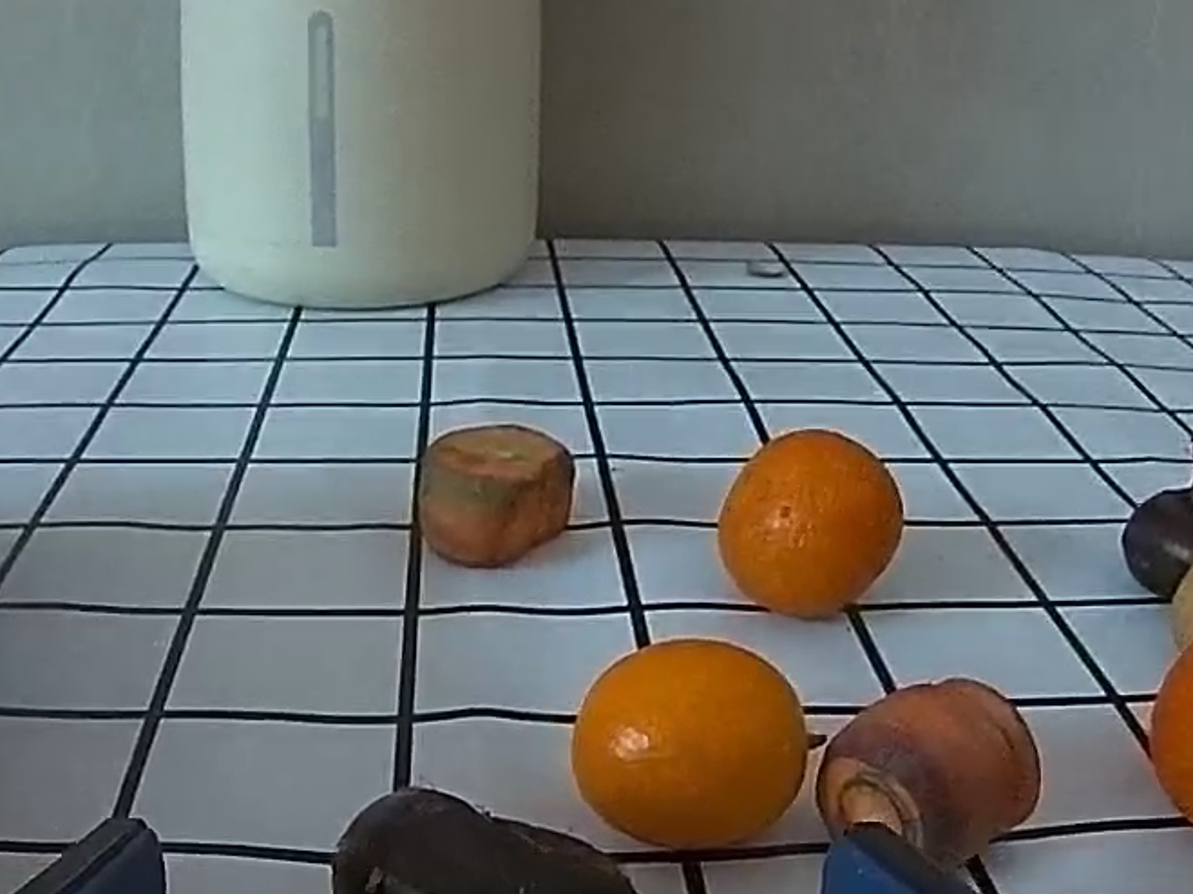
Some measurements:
To stop the brown chunk at 493,496 from being pushed sideways into the carrot-like stub at 933,777, which side of the brown chunk at 493,496 should a stopper go on, left or right, as the camera sees it?
[1] left [2] right
Answer:
[2]
Subtracting the camera distance of the brown chunk at 493,496 from that of the carrot-like stub at 933,777, is the result negative or positive?
[1] positive [2] negative
Answer:
[2]
If the camera photo were rotated 180 degrees, which side of the brown chunk at 493,496 would the carrot-like stub at 933,777 appear on: right or left?
[1] right [2] left
Answer:
[2]
If rows were numbered upward starting from the bottom edge, which of the carrot-like stub at 933,777 or the brown chunk at 493,496 would be in a lower-numbered row?
[1] the brown chunk [2] the carrot-like stub
Answer:
[2]
Would the camera flash's light be stronger by the time it reached the carrot-like stub at 933,777 than at the brown chunk at 493,496?
[1] yes [2] no
Answer:
[1]
